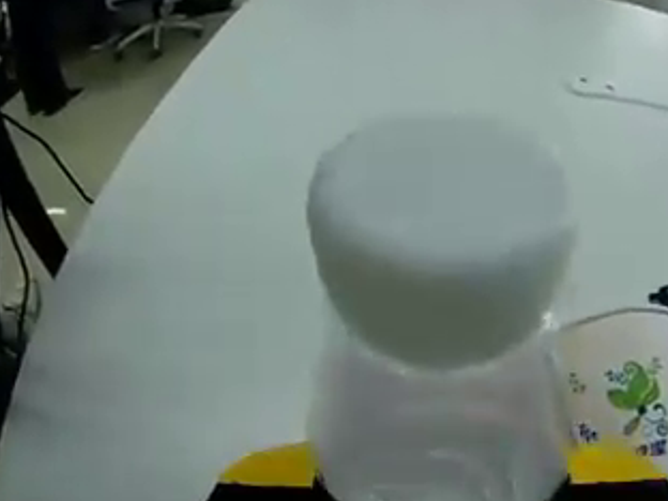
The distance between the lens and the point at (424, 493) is 0.073 meters.
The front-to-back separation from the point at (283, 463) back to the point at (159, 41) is 2.393 meters.
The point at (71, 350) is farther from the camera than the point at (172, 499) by 0.058 meters.
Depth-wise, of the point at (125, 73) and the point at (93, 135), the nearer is the point at (93, 135).
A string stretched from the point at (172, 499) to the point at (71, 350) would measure 0.114 meters.
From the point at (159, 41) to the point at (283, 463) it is 2.966 meters.
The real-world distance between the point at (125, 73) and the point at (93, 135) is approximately 0.685 meters.
